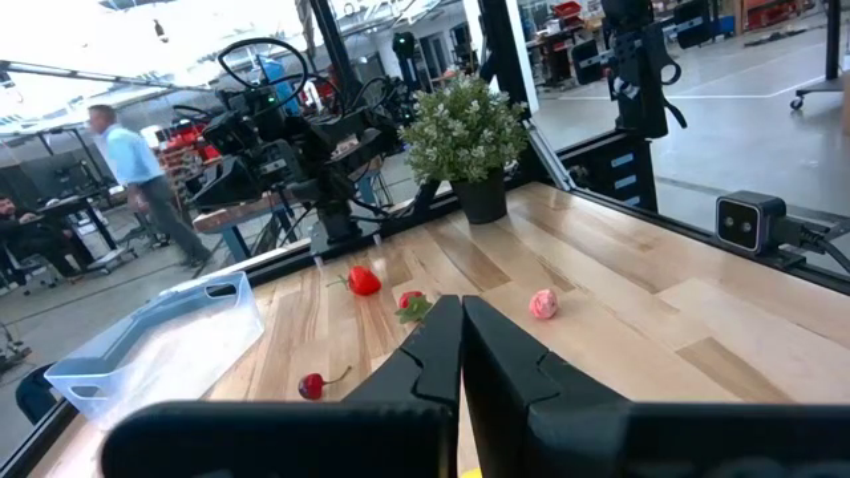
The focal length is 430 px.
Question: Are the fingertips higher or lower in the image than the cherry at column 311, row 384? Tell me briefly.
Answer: The fingertips are higher in the image.

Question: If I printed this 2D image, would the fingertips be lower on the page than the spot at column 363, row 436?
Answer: No.

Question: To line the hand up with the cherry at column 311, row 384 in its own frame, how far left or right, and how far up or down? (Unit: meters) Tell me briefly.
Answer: Move the gripper 0.119 metres left and 0.203 metres down.

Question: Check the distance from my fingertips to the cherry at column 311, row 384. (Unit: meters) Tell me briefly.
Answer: Estimated at 0.329 metres.

